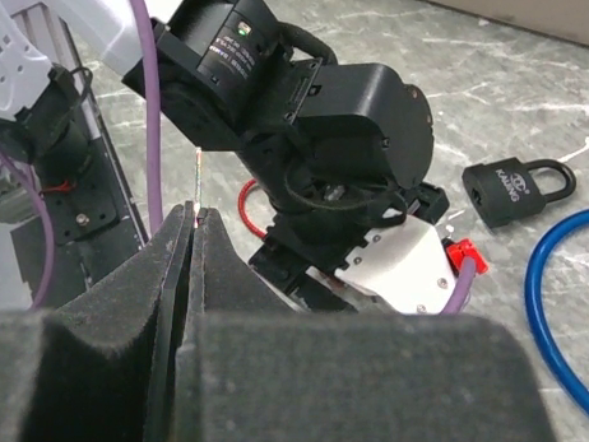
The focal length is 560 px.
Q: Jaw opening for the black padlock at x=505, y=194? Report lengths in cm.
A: 5.2 cm.
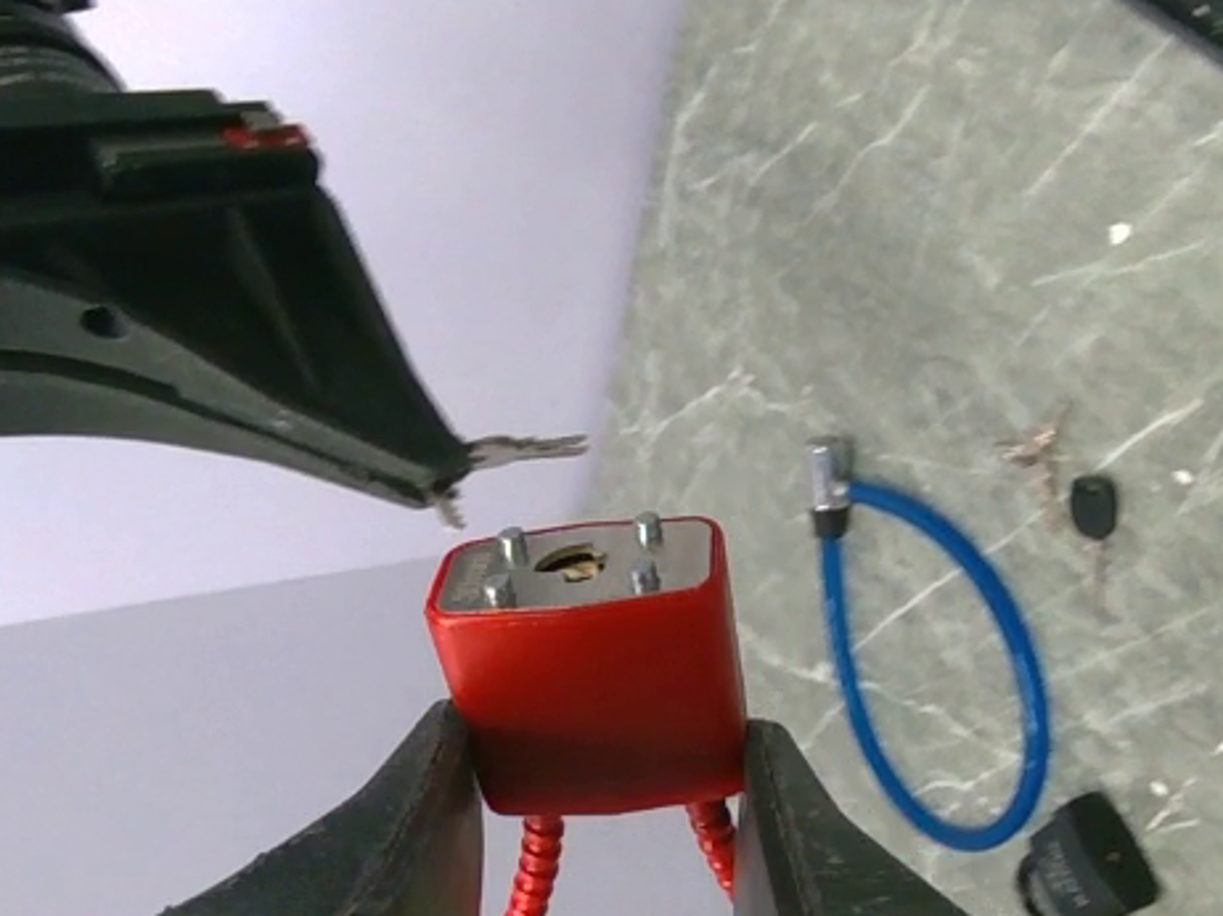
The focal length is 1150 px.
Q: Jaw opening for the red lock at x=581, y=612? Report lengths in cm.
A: 3.3 cm.
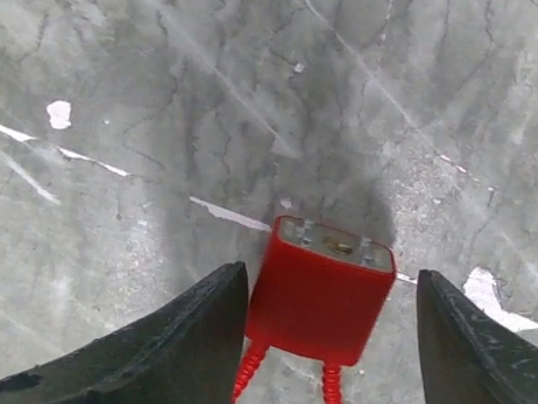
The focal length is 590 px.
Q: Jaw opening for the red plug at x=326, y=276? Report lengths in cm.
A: 3.3 cm.
